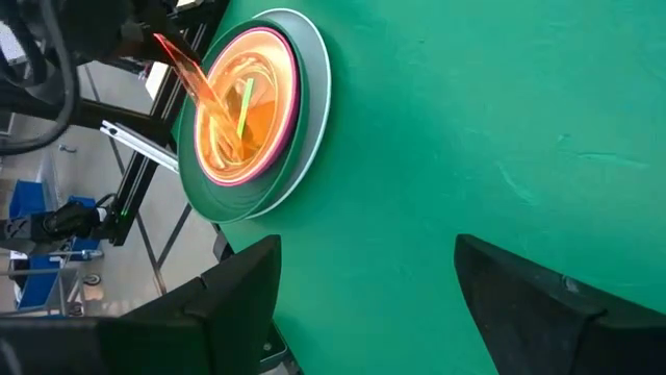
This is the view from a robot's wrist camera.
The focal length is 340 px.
Prompt: I wonder if pixel 65,296 is further away from the camera than pixel 293,355. (Y/N)
Response: Y.

Prompt: I wonder if pixel 297,218 is further away from the camera than pixel 415,166. (Y/N)
Response: Y.

Prompt: I wonder if pixel 562,193 is further away from the camera than pixel 279,100. (Y/N)
Response: N.

Prompt: I need the actual distance from pixel 65,296 to pixel 562,193, not the on-screen one. In inches, please.
Response: About 161.6 inches.

Prompt: Would pixel 555,160 be more than 4.5 inches from the camera in this shot? (Y/N)
Response: Y.

Prompt: Quick check: how far is pixel 279,100 from pixel 297,218 (inches)?
Response: About 5.1 inches.

